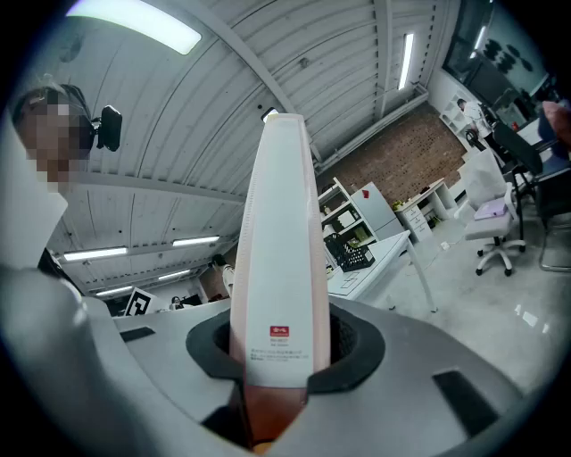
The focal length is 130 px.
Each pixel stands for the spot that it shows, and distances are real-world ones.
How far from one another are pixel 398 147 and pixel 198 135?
13.734 feet

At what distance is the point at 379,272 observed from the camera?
2.134 feet

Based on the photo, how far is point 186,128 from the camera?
1.19m

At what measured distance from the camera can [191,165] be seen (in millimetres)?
1699

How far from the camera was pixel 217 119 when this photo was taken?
4.361 feet

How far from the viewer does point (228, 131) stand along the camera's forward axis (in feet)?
5.19

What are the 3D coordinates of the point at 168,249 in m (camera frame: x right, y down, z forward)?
(-3.209, 0.597, 2.926)

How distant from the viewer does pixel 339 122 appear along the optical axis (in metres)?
2.43

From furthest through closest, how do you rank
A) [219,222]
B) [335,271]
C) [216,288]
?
[216,288]
[219,222]
[335,271]

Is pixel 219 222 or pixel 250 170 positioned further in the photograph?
pixel 219 222

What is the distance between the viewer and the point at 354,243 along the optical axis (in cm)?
262.5

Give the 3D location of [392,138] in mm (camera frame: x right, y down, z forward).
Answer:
(2689, -2269, 2553)

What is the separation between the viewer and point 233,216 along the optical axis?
12.205 feet

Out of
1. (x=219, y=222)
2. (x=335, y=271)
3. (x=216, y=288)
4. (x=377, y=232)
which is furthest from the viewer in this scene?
(x=216, y=288)

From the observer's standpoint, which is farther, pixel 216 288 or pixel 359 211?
pixel 216 288

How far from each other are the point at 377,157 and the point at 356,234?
204.4 centimetres

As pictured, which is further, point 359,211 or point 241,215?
point 241,215

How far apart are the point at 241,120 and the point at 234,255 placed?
4411mm

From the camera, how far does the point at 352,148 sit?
9.361 ft

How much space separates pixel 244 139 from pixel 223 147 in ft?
1.12

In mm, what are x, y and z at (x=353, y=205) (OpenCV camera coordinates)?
(1318, -428, 2486)

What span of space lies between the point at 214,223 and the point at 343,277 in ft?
11.94

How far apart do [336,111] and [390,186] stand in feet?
6.83
